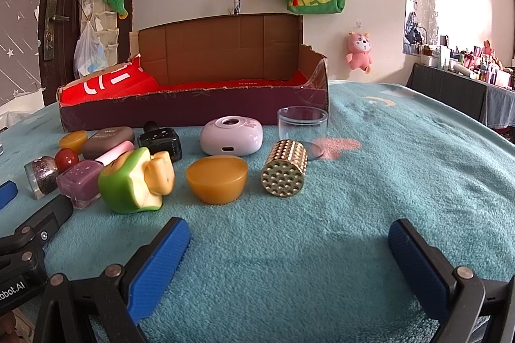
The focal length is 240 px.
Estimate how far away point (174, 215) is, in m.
0.119
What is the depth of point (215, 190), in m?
0.124
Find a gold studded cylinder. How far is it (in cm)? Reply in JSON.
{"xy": [282, 175], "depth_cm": 13.4}
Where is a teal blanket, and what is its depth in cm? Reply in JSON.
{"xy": [284, 293], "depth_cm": 8.2}
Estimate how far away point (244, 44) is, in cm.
43.6
